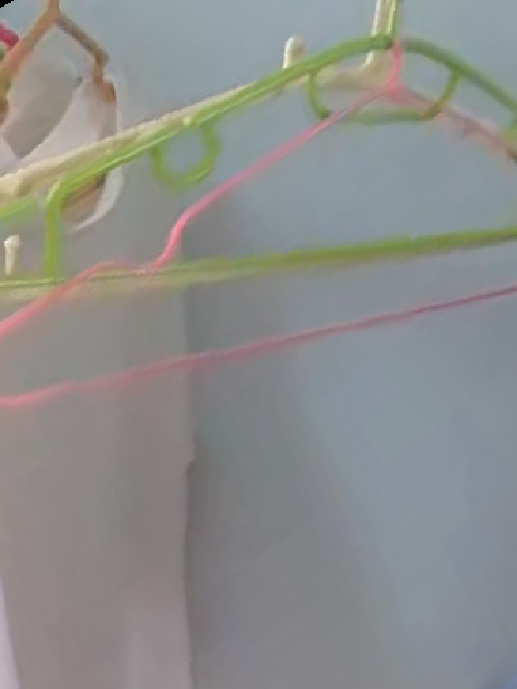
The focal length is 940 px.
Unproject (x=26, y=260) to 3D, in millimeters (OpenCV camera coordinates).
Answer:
(-97, -35, 391)

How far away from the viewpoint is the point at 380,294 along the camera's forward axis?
2.345 ft

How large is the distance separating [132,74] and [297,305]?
25.1 centimetres

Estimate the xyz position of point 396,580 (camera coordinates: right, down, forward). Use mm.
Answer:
(109, 187, 733)

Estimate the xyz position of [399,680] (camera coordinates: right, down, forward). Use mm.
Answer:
(112, 268, 734)

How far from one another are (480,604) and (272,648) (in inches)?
7.23

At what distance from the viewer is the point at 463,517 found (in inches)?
27.64

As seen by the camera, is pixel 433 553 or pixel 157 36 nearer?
pixel 433 553

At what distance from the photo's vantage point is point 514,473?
0.675 metres

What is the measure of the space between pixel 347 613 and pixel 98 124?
0.420 meters

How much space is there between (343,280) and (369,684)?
0.324 meters

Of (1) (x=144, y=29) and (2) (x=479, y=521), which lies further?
(1) (x=144, y=29)

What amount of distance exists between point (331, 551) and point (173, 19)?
0.452 metres

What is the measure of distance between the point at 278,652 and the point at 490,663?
17.6 cm

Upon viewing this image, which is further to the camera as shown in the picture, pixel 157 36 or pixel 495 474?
pixel 157 36

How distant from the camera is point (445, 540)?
0.710m

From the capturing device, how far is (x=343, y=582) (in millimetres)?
743

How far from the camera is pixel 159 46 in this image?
80.0 centimetres

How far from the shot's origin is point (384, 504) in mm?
725

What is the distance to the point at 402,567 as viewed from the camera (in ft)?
2.395

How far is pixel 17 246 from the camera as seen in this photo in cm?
38.6
